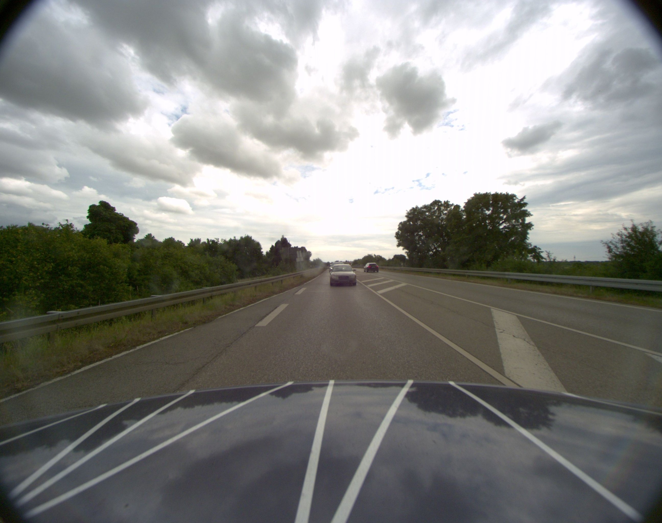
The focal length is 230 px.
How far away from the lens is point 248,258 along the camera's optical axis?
47.8m

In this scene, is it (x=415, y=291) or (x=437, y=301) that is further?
(x=415, y=291)

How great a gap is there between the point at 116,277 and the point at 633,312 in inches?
862

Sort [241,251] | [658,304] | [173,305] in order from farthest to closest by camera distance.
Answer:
[241,251] > [658,304] > [173,305]

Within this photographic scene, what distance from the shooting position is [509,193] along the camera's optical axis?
79.1 ft

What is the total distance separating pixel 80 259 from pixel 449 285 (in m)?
20.8

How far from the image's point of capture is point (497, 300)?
9158 mm

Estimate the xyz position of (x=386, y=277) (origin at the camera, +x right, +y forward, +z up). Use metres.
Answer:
(5.51, 23.75, -1.33)

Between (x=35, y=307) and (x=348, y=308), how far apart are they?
1258 centimetres

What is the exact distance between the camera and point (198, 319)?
6.71 metres

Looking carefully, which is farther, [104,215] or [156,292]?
[104,215]

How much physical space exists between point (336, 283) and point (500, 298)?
874 centimetres

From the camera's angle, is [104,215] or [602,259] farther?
[104,215]

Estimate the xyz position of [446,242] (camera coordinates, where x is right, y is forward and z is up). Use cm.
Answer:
(1527, 3122, 294)

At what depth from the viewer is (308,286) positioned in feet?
54.5

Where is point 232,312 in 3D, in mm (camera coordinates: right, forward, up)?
(-3380, 7836, -1631)

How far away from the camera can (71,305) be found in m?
11.7

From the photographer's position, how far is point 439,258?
30535mm

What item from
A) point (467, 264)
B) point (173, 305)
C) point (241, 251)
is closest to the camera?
point (173, 305)

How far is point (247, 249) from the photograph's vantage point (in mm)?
47735

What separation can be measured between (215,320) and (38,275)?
10938mm

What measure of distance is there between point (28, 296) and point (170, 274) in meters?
9.07

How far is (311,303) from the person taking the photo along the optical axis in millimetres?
9380
